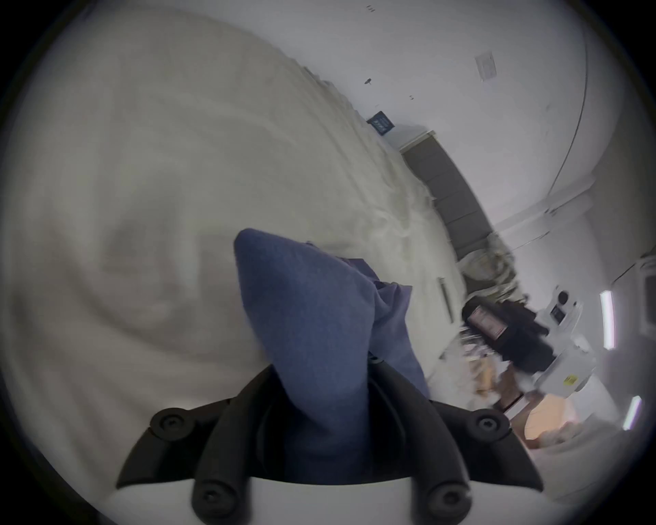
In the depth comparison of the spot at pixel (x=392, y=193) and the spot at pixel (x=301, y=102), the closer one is the spot at pixel (x=301, y=102).
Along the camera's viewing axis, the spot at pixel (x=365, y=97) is 32.6 in out.
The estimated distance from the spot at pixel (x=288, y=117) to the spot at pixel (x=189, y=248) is 10.3 in.
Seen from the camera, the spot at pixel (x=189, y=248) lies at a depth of 4.0 in.
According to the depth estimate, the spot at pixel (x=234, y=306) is 4.4 in from the camera.
